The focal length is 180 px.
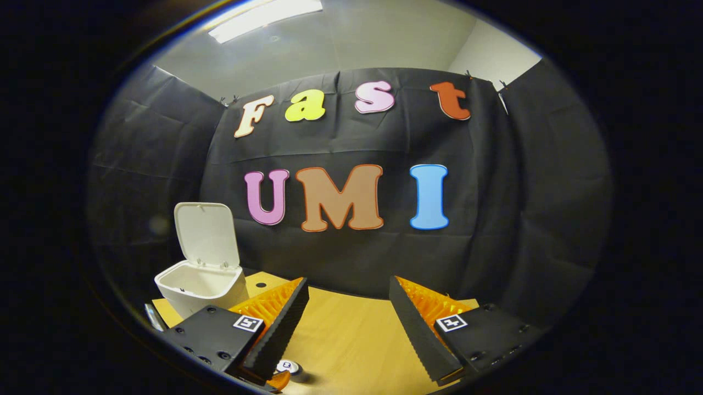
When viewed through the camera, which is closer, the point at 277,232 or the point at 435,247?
the point at 435,247

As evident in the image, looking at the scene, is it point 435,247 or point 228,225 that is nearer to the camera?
point 228,225

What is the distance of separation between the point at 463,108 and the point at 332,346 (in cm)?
117.6

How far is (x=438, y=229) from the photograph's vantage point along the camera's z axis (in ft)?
2.078

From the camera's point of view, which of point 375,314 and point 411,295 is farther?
point 375,314

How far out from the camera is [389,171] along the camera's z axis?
2.217 ft

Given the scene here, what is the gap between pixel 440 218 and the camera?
24.80 inches

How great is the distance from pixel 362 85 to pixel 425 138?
0.471m

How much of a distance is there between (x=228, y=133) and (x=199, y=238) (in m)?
0.980

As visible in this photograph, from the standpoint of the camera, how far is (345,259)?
29.23 inches

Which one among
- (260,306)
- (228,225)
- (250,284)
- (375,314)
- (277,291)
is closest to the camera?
(260,306)

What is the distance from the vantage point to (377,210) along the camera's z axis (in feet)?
2.284

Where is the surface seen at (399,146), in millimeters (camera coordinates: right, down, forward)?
(205, -311, 661)

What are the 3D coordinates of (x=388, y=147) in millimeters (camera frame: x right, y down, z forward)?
(161, -306, 670)

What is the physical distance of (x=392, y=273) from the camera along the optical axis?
0.689 meters

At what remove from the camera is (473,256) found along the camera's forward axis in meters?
0.589

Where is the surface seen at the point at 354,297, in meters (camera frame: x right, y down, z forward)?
(0.026, 0.408, 0.711)

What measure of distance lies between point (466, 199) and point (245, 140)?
3.802 feet

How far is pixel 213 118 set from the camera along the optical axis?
0.835 meters

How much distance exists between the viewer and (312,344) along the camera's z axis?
39.0 cm

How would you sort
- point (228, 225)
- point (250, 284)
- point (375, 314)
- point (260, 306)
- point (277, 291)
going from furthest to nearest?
1. point (250, 284)
2. point (375, 314)
3. point (228, 225)
4. point (277, 291)
5. point (260, 306)

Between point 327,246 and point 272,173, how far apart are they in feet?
1.572

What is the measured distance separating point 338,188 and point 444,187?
16.78 inches
